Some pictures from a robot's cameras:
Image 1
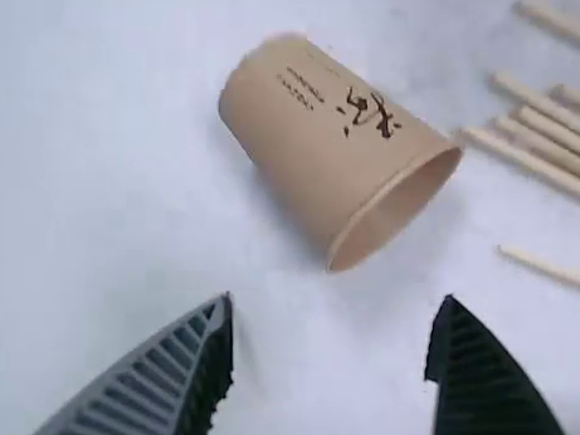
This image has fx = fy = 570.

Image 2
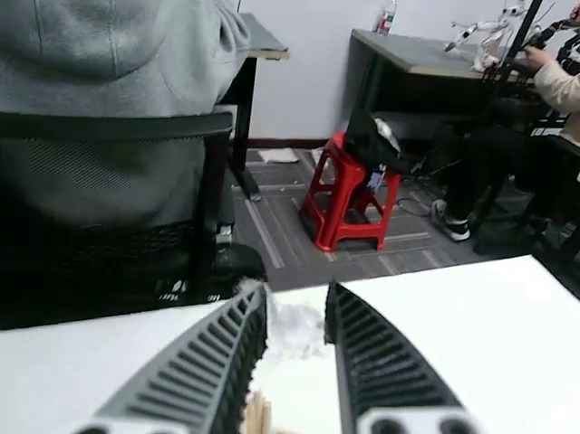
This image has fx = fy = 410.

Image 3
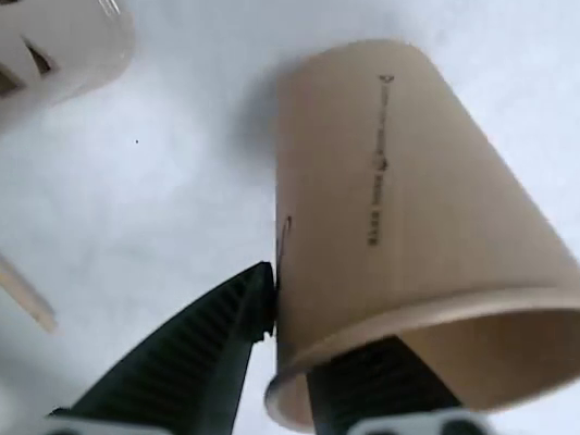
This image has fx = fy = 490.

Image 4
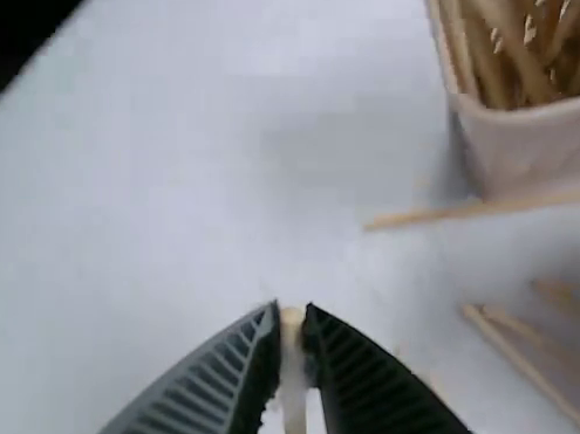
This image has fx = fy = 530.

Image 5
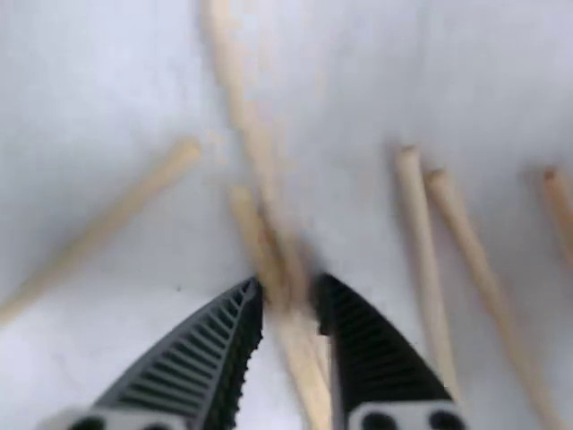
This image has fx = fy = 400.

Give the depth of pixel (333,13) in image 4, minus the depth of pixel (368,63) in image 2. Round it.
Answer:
-189 cm
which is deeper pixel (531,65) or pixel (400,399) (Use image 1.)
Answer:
pixel (400,399)
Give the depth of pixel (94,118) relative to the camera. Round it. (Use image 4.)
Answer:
40 cm
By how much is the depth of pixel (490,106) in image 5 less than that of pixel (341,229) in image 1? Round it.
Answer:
10 cm
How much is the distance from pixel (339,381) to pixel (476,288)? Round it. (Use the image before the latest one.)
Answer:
21 cm
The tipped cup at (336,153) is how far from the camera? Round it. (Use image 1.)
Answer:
21 cm
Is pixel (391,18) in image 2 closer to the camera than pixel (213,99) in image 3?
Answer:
no
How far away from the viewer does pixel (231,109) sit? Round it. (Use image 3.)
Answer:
17 cm
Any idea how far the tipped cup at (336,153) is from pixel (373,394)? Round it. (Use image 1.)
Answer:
13 cm
